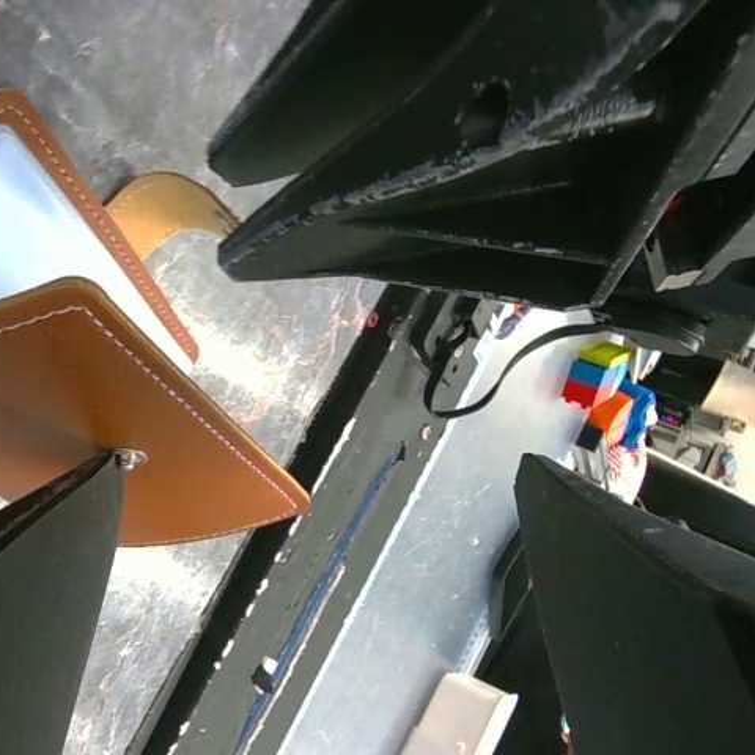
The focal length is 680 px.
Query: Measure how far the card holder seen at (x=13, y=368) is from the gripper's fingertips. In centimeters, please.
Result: 6.4
